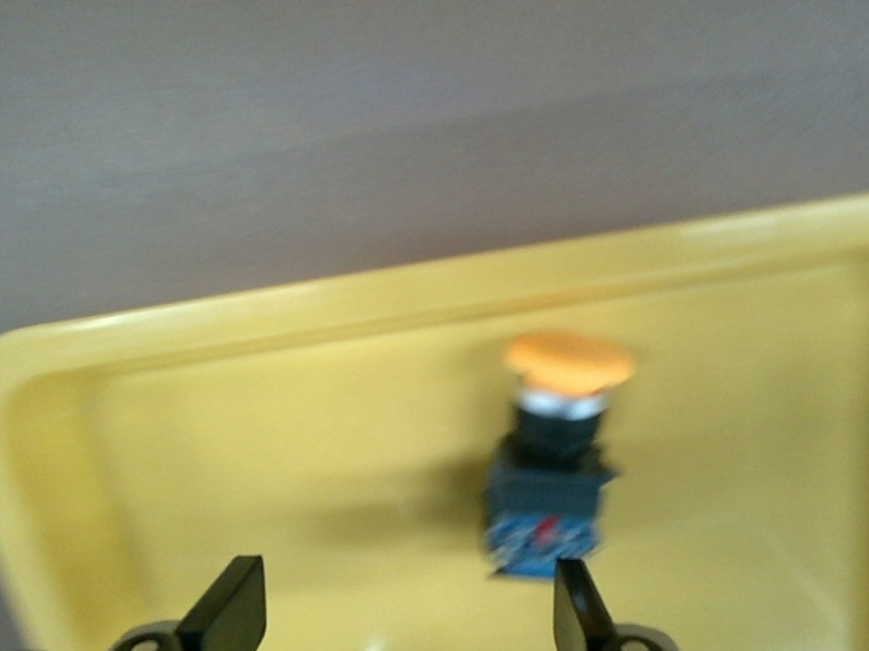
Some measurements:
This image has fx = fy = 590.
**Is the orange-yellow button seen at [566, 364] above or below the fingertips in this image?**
In the image, the orange-yellow button seen at [566, 364] is above the fingertips.

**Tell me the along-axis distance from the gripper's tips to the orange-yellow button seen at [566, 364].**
The orange-yellow button seen at [566, 364]: 1.6 cm.

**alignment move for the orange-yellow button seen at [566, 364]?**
Just 4.4 cm to the right and 5.9 cm up.

